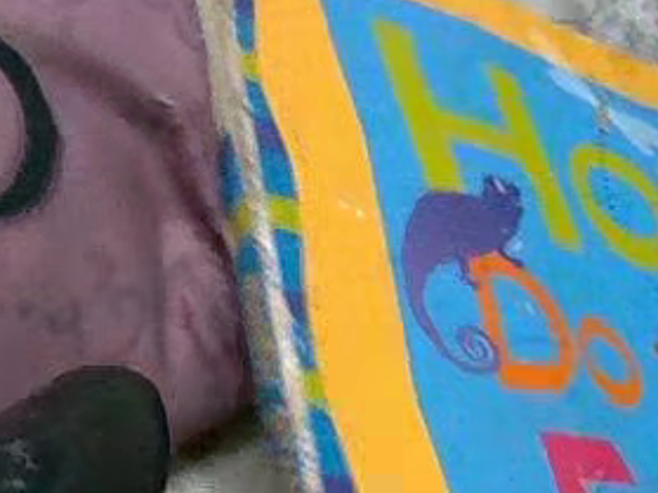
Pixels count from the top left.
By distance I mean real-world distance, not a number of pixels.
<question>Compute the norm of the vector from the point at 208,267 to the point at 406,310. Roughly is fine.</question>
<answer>3cm</answer>
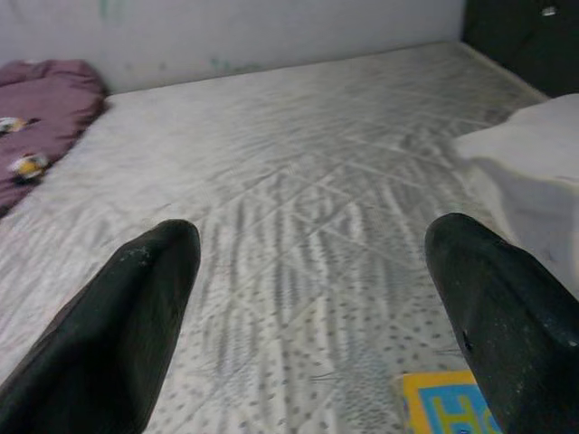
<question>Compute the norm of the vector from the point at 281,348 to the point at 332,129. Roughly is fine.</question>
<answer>57cm</answer>
